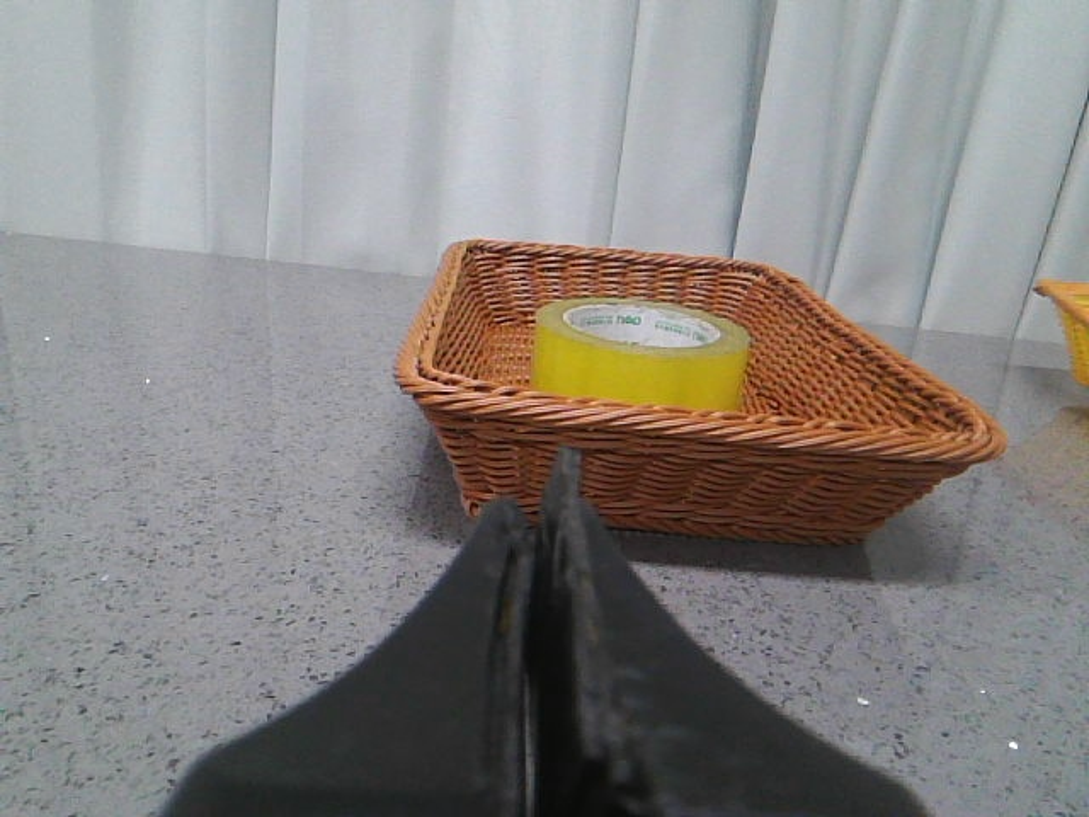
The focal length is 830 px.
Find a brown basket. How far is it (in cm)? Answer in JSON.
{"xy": [717, 458], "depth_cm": 31.1}
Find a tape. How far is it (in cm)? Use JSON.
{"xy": [640, 354], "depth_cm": 38.6}
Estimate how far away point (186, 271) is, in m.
0.721
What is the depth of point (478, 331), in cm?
54.6
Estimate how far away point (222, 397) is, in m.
0.453
